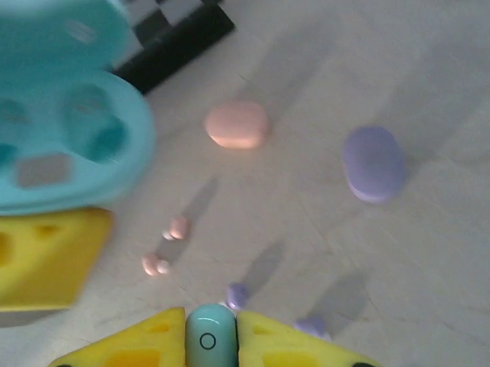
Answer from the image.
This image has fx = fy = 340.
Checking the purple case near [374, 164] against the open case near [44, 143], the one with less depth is the open case.
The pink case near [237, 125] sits 12.5in from the camera.
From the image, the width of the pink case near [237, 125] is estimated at 2.4in.
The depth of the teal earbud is 3.2in.
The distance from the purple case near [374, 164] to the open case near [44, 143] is 9.3in.
